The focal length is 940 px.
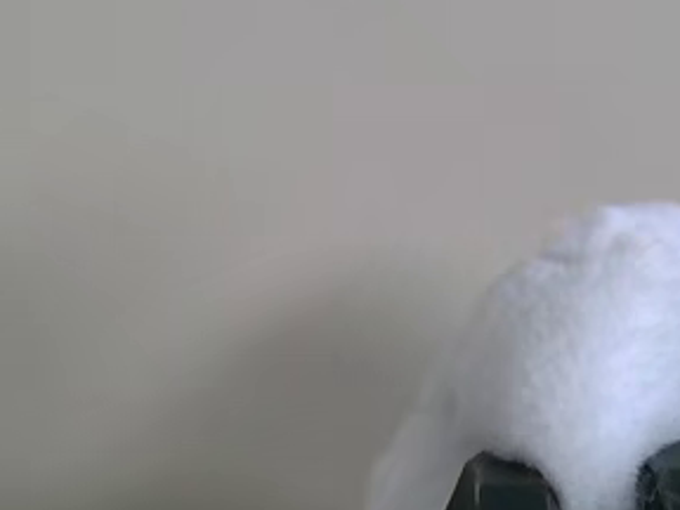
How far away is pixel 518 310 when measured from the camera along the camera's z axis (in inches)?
3.54

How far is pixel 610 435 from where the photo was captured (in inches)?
3.07

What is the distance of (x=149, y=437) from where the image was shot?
165 mm

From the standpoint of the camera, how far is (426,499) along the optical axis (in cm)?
9.5

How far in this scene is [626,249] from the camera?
9.3 centimetres

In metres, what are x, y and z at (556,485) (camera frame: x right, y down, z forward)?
(0.018, 0.020, 0.077)

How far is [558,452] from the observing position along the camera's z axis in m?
0.078

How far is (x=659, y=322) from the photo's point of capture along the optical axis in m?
0.085

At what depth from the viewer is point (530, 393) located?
3.26 inches

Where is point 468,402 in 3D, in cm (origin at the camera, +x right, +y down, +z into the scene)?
(1.3, 1.5, 9.0)

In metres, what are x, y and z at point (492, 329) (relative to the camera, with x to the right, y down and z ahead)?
(0.015, 0.007, 0.092)

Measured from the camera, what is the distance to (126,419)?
16.7cm
